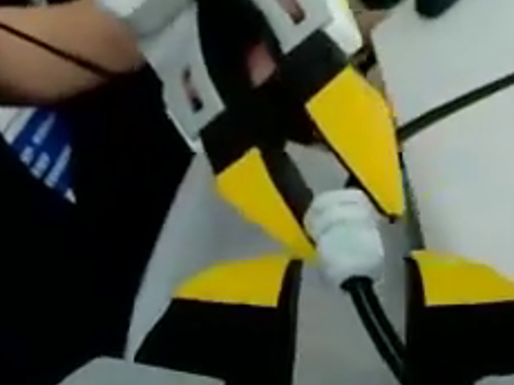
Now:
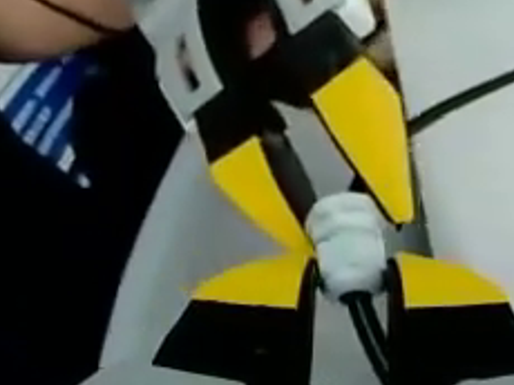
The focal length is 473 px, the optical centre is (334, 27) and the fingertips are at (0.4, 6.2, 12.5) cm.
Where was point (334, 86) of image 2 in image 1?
[325, 94]
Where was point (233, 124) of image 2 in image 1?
[236, 140]
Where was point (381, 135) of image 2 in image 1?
[372, 137]
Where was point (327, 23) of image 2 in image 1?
[316, 40]
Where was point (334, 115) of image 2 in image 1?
[326, 122]
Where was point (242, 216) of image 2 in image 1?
[246, 221]
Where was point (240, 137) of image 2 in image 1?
[242, 150]
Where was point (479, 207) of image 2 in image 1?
[469, 204]
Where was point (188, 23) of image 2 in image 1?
[192, 53]
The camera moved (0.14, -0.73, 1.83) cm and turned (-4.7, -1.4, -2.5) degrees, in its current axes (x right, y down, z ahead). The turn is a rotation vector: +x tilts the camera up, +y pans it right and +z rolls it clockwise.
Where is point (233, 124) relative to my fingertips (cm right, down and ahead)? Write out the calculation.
Match in image 1: (236, 140)
Lens distortion: small
With the camera's turn undone = (236, 140) rotated by (4.7, 1.4, 2.5) degrees = (246, 95)
Shift in y = 95 - 124 = -29 px
Pixels from centre = 95 - 27 = 68 px
Depth = (focal length × move down - pixels from centre × move ahead) / shift = (473 × (-0.73) - 68 × 1.83) / (-29) = (-345.29 - 124.44) / (-29) = -469.73 / (-29) = 16.2 cm
Right of the camera ≈ -3.6 cm
Down from the camera ≈ 3.4 cm
From the fingertips = (right, down, depth) - fingertips = (-3.6, 3.4, 16.2) - (0.4, 6.2, 12.5) = (-4.0, -2.8, 3.7) cm
Between the fingers? no
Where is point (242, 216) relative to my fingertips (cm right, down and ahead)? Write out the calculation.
Match in image 1: (246, 221)
Lens distortion: too large to triangulate
Depth ≈ 29.0 cm
Right of the camera ≈ -6.0 cm
Down from the camera ≈ 12.4 cm
From the fingertips = (right, down, depth) - fingertips = (-6.0, 12.4, 29.0) - (0.4, 6.2, 12.5) = (-6.4, 6.2, 16.5) cm
Between the fingers? no
